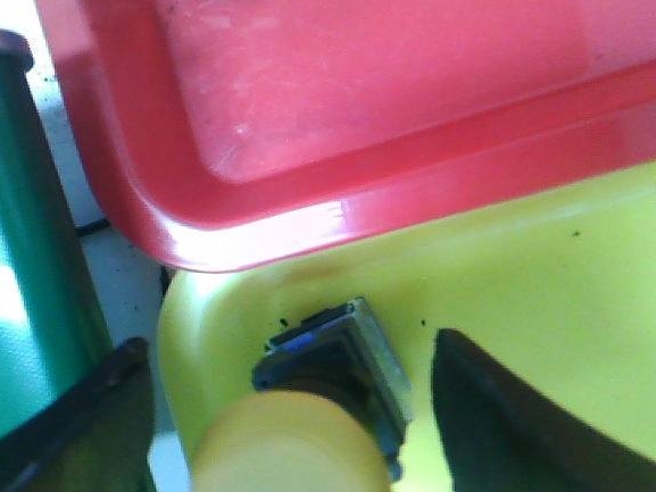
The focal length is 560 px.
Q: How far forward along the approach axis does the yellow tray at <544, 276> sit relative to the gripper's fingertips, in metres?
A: about 0.053 m
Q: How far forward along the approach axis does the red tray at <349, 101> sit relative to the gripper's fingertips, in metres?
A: about 0.076 m
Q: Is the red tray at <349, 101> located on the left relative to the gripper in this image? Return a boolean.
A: false
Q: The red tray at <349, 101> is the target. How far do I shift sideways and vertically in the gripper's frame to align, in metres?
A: right: 0.015 m and up: 0.046 m
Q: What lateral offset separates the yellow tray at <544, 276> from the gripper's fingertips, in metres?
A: right: 0.072 m
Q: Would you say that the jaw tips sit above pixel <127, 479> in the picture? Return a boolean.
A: true
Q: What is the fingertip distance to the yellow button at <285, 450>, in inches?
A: about 0.8 in
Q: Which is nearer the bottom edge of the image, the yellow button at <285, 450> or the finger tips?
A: the yellow button at <285, 450>
